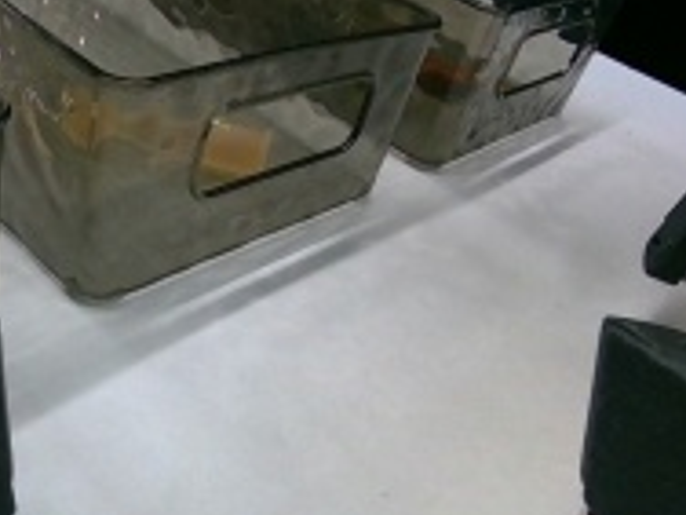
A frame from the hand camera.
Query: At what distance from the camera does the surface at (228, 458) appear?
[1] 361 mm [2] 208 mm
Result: 2
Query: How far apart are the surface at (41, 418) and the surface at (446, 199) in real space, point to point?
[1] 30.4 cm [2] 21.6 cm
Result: 2
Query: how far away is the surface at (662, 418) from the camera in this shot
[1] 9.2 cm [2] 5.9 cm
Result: 1
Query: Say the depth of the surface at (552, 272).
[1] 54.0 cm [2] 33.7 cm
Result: 2
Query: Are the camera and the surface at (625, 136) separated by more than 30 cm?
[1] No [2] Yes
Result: 2
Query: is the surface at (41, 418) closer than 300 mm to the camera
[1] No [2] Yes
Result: 2
